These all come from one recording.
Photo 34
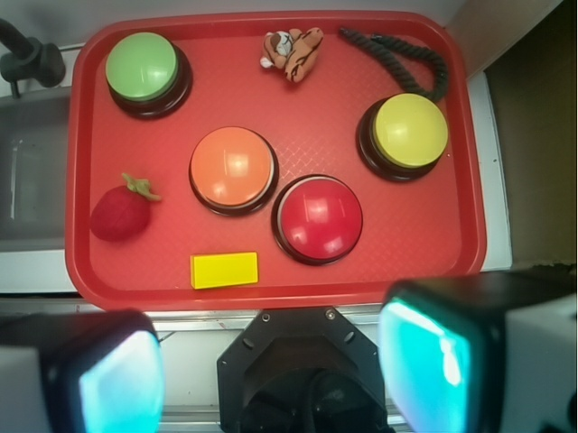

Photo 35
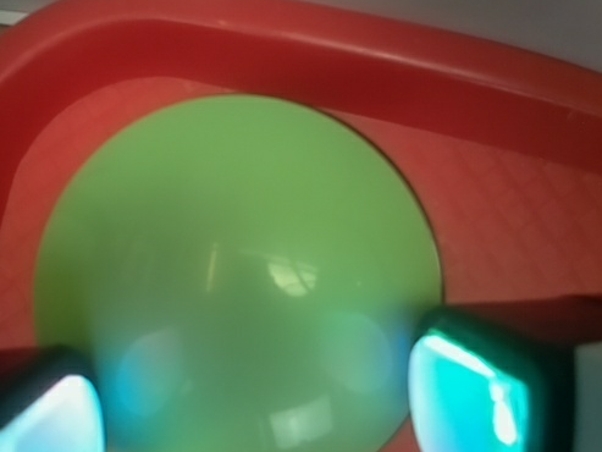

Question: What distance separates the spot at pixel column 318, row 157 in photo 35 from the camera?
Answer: Approximately 7 cm.

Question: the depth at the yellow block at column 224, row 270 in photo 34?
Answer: 28 cm or so.

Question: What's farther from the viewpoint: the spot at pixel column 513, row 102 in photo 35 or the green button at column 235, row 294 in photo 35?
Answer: The spot at pixel column 513, row 102 in photo 35, by depth.

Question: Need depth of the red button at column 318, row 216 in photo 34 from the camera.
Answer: The red button at column 318, row 216 in photo 34 sits about 27 cm away.

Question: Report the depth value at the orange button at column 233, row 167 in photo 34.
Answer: I'd estimate 26 cm.

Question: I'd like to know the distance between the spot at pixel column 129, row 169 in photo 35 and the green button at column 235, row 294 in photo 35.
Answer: approx 3 cm

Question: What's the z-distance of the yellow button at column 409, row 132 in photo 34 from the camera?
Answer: It's 27 cm away.

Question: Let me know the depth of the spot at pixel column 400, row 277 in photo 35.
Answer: 7 cm.

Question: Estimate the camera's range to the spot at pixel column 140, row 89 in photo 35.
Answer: Roughly 10 cm.

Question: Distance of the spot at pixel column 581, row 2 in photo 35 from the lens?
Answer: Maybe 8 cm.

